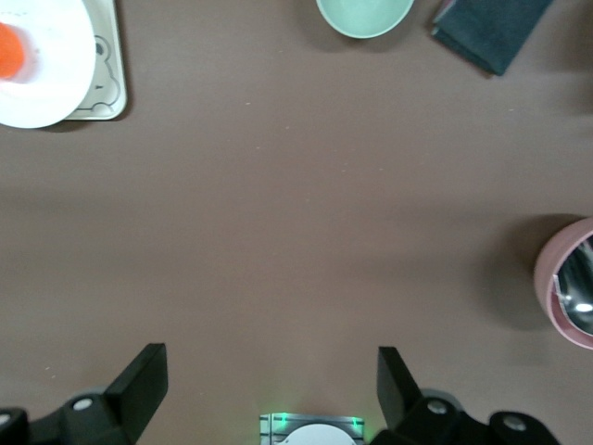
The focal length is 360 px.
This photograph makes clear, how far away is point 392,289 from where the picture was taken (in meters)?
0.587

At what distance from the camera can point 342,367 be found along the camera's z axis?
63.3 centimetres

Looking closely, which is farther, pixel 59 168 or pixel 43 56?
pixel 59 168

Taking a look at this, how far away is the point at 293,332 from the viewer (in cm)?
61.7

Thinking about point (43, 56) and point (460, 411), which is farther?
point (43, 56)

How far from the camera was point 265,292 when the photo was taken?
597 millimetres

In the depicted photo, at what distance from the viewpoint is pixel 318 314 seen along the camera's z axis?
606mm

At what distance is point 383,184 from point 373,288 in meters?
0.173

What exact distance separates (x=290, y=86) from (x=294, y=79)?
11 millimetres

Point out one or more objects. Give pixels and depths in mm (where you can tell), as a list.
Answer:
- orange (7, 48)
- plate (56, 65): 504 mm

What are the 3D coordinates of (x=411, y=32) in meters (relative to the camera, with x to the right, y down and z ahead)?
(0.152, -0.257, 0.478)

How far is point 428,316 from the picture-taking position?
0.598m

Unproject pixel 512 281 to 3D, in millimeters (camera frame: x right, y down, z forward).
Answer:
(345, 92, 574)

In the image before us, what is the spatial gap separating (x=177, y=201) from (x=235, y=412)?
1.349 ft

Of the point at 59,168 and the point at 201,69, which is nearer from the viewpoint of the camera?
the point at 201,69

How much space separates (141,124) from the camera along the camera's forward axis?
526 mm

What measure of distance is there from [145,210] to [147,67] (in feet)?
0.693

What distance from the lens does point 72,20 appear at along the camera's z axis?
1.599 ft
